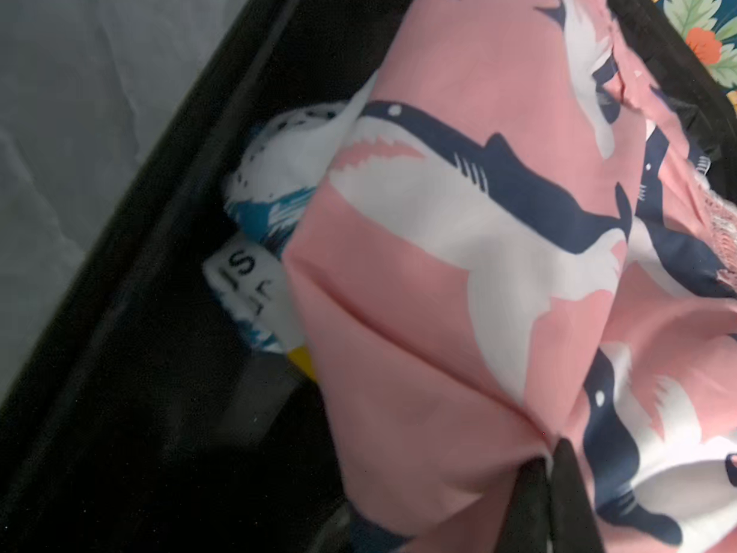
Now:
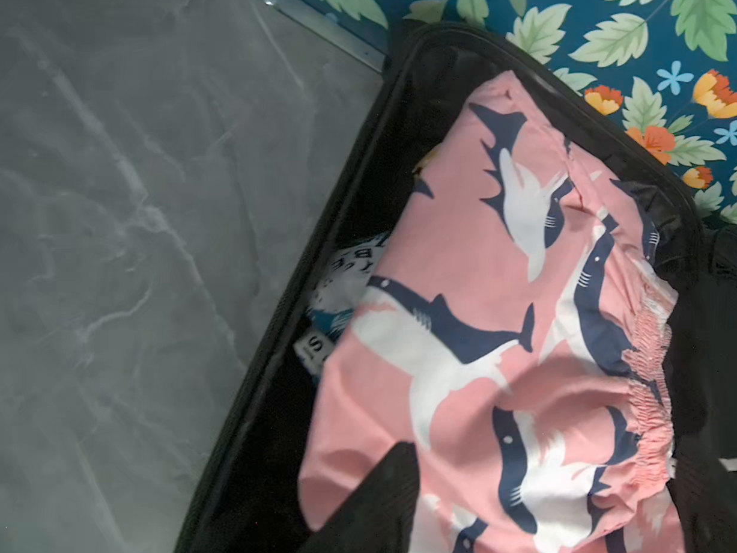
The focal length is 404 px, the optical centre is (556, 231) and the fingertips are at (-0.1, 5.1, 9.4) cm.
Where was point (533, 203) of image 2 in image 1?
[589, 56]
